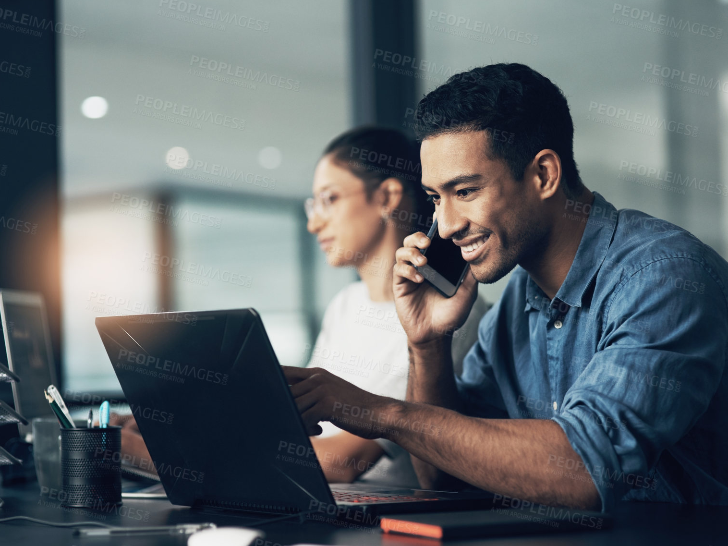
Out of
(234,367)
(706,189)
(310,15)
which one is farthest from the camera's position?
(310,15)

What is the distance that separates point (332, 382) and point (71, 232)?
61.5 inches

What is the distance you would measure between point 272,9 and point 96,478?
2243mm

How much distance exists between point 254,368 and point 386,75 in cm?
224

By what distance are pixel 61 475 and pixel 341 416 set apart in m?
0.49

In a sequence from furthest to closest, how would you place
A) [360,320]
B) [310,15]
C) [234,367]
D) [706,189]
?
[310,15] > [706,189] > [360,320] > [234,367]

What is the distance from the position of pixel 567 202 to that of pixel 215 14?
1851 mm

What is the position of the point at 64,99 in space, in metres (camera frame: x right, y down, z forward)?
(-0.94, -0.55, 2.39)

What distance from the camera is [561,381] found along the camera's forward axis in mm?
1387

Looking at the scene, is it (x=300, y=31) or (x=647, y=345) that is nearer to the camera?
(x=647, y=345)

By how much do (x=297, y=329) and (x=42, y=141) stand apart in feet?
3.76

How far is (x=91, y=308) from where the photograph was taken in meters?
2.35

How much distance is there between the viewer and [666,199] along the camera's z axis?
2449 millimetres

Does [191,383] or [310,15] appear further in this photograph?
[310,15]

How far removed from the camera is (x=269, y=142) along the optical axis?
2.92 metres

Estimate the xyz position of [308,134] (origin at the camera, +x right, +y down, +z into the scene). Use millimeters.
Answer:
(-221, -555, 3007)

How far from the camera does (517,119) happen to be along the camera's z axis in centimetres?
134

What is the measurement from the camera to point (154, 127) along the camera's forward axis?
2.59m

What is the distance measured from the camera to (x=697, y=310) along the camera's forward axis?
42.2 inches

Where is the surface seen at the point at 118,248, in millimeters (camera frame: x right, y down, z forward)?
(-790, -79, 2436)

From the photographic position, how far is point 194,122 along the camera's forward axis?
2698 mm

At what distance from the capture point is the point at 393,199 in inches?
79.8

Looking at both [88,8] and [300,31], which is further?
[300,31]
